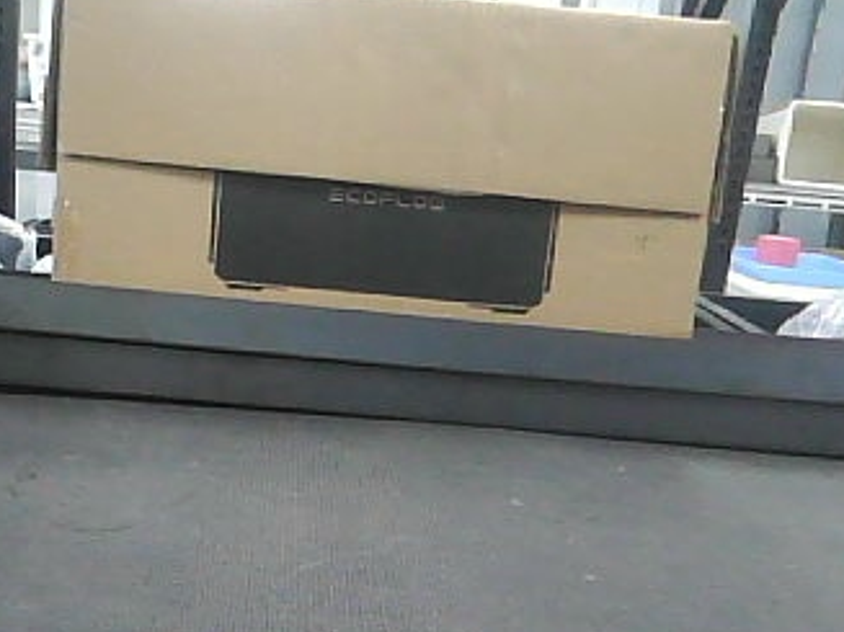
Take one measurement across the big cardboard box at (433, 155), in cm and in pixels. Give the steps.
Real size ≈ 46.1 cm
Edge pixels: (56, 121), (712, 181)
Apparent size = sqrt((712 - 56)^2 + (181 - 121)^2) = 659 px
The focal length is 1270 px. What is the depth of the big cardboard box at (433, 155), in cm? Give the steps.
Depth = focal length * real size / apparent size = 1270 * 46.1 / 659 = 88.8 cm
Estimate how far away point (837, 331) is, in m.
1.177
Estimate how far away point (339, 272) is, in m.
0.911
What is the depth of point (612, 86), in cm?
88.1
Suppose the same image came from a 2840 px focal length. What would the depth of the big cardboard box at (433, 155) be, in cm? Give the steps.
Depth = focal length * real size / apparent size = 2840 * 46.1 / 659 = 198.7 cm
